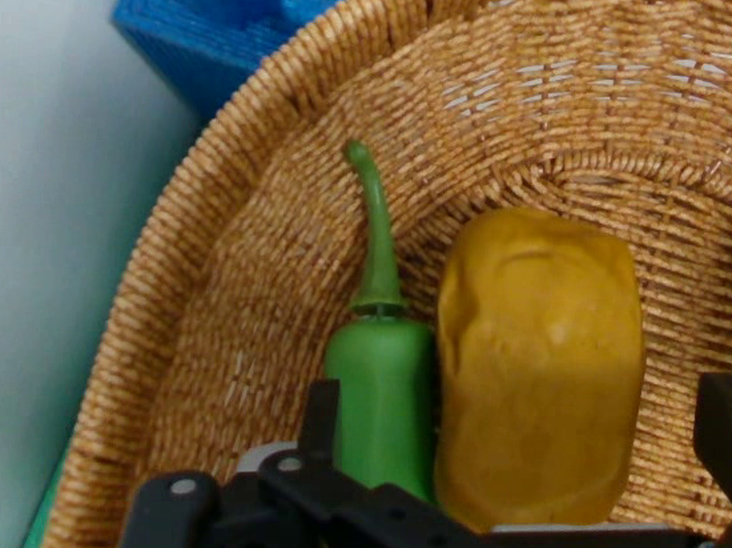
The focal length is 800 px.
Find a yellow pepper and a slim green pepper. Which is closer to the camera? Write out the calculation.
Yellow pepper: at (541, 365), depth ≈ 19.8 cm
Slim green pepper: at (382, 391), depth ≈ 21.8 cm
Comparison: 19.8 < 21.8
Closer: yellow pepper
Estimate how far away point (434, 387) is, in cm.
22.4
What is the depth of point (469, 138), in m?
0.241
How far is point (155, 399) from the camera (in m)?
0.200
